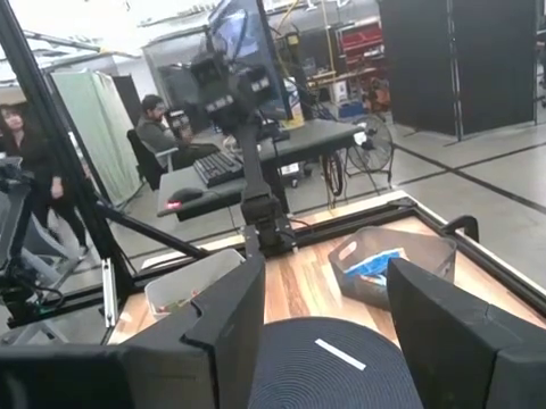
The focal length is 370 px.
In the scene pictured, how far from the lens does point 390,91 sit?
16.854 ft

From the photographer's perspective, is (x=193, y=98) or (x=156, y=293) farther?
(x=156, y=293)

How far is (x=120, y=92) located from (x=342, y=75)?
2.995 meters

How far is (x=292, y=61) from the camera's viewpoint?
157.9 cm

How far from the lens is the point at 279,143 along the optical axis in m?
1.422

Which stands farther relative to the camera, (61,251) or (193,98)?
(61,251)

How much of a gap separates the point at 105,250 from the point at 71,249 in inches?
77.57

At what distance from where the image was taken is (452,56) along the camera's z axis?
3.900 meters

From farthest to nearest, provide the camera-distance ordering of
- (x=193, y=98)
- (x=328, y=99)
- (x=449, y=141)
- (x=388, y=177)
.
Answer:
1. (x=328, y=99)
2. (x=449, y=141)
3. (x=388, y=177)
4. (x=193, y=98)

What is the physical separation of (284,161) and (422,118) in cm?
401.0

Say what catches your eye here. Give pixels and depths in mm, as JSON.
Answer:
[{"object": "thin white stick", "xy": [339, 355], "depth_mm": 554}]

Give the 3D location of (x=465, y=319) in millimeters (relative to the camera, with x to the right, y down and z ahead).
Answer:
(35, 21, 65)

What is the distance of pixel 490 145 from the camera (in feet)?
12.362

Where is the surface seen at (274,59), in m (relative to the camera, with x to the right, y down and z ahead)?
(0.006, -0.438, 1.117)

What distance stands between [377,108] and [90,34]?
3930 mm

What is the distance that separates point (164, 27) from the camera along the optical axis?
4.769m

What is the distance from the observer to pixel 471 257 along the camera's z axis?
68.9cm

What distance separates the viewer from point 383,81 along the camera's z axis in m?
5.185
